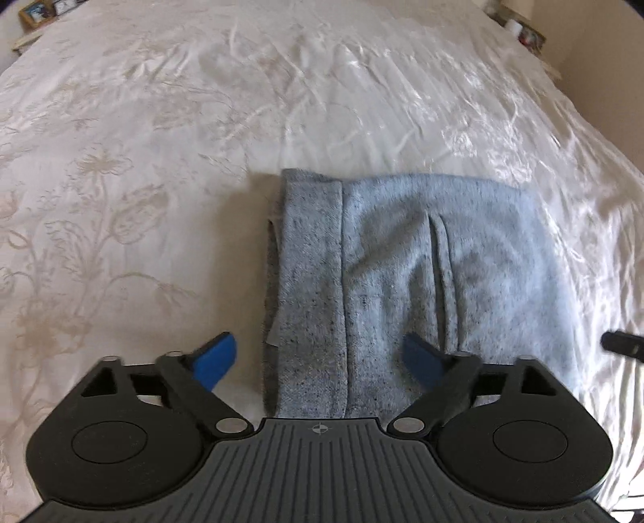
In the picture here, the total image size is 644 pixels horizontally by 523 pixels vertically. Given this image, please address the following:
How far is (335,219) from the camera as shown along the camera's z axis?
0.21 meters

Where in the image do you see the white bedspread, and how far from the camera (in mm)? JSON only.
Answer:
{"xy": [161, 141], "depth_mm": 227}

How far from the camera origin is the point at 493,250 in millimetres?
231

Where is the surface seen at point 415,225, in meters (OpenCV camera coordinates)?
(0.076, -0.035, 0.225)

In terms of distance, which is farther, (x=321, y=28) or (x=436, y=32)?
(x=436, y=32)

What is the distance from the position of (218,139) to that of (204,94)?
0.09 metres

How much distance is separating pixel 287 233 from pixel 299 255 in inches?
0.68

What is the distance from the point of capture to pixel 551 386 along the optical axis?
0.07 meters

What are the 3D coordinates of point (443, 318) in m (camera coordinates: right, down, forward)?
(0.088, 0.034, 0.196)

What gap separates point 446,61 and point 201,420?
636mm

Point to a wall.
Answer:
(604,60)

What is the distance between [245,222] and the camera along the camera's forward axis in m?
0.21

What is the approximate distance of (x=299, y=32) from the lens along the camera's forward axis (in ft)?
1.21

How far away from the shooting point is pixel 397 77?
0.35 metres

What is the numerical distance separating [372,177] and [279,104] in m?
0.13

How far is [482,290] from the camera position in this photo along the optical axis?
0.21 meters

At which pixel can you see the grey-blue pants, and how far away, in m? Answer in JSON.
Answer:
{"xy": [407, 274], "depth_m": 0.205}

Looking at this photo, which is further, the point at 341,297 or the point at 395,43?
the point at 395,43

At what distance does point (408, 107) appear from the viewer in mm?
314

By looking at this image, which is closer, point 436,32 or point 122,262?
point 122,262
